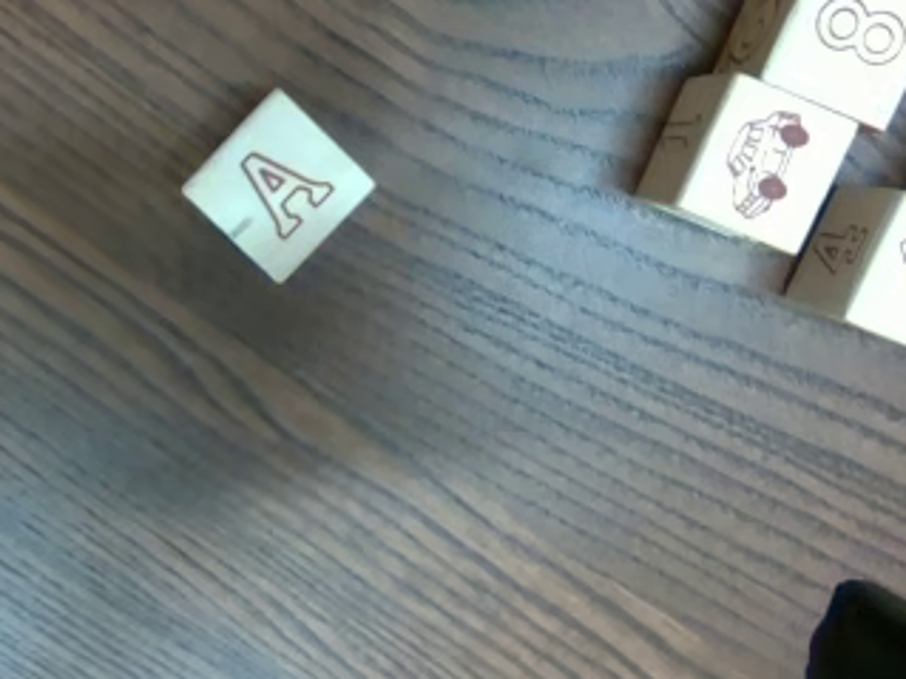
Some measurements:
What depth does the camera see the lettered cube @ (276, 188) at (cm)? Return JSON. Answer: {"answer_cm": 19.3}
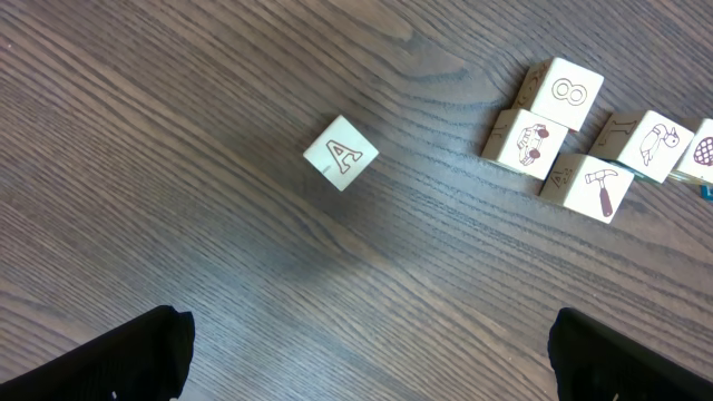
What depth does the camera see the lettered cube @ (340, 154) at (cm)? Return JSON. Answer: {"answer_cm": 19.3}
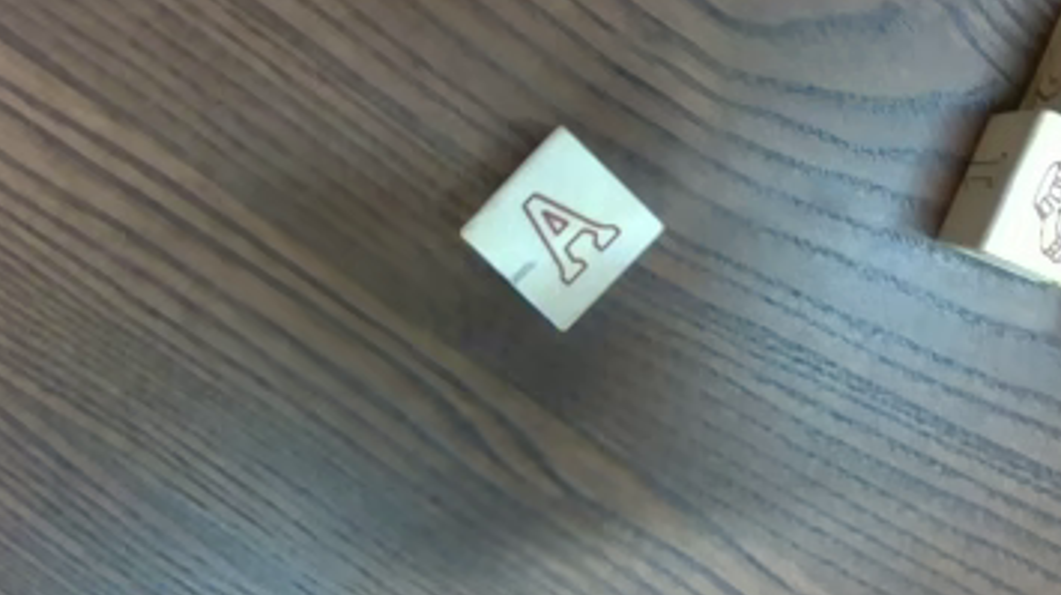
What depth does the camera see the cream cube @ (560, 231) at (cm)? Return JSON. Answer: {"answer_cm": 19.4}
